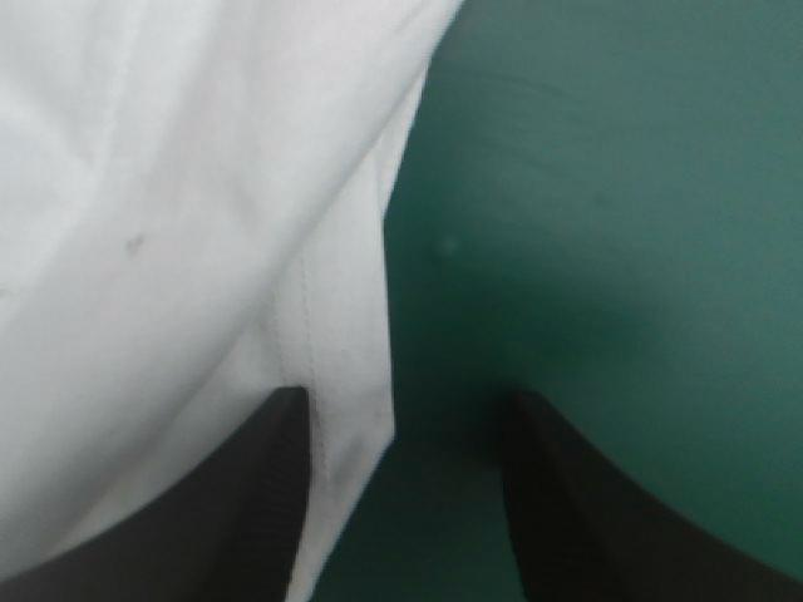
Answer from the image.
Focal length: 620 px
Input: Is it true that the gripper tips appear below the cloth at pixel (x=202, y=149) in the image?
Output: Yes.
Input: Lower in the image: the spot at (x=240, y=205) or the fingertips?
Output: The fingertips.
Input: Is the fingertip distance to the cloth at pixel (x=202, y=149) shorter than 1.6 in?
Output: No.
